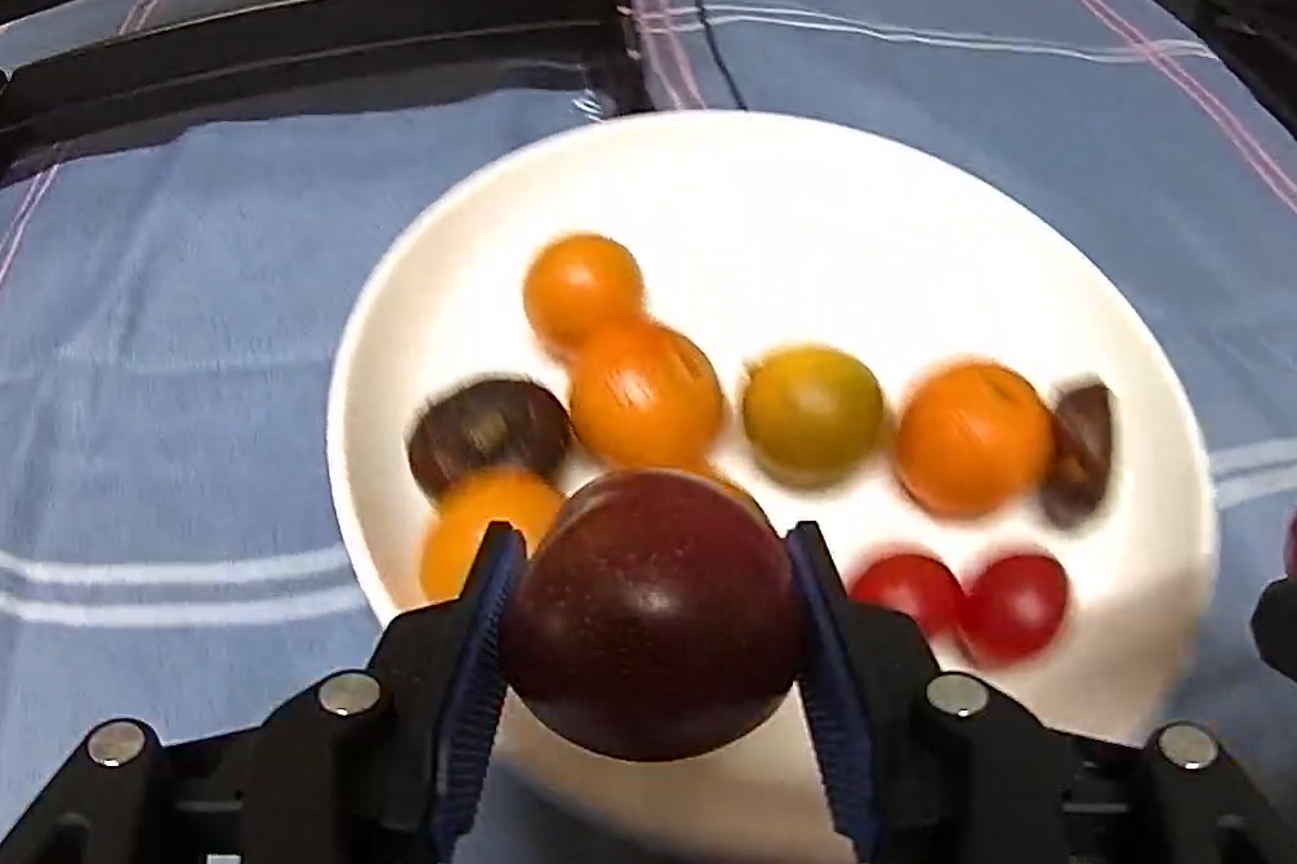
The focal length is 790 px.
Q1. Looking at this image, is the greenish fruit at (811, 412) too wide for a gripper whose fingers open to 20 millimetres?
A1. yep

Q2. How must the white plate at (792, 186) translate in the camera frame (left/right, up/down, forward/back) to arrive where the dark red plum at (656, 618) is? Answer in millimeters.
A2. 52 millimetres to the left; 92 millimetres down; 199 millimetres back

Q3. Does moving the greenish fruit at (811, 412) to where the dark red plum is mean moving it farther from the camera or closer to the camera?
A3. closer

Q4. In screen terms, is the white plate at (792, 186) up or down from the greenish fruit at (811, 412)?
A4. up

